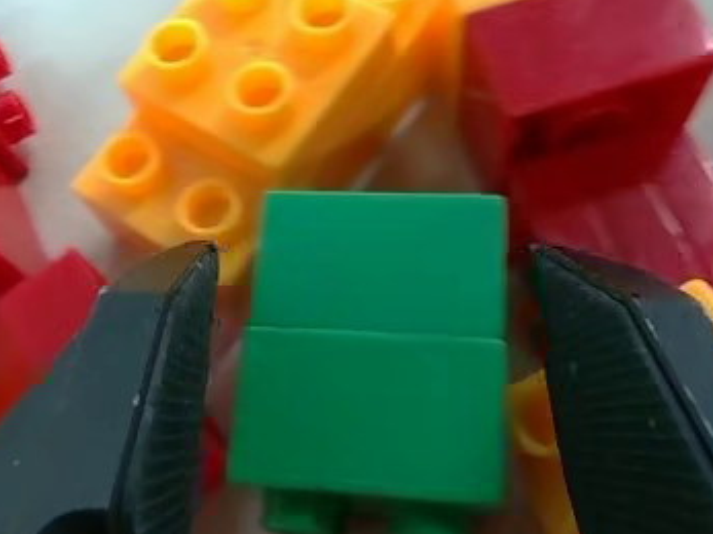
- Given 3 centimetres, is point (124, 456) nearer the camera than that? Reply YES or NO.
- NO
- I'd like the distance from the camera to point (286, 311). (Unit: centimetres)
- 10.2 centimetres
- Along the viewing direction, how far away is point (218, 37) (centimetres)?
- 12.0 centimetres
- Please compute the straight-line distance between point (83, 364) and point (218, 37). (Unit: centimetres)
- 6.5 centimetres
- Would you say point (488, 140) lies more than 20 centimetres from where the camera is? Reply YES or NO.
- NO
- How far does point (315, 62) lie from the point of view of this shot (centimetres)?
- 11.5 centimetres
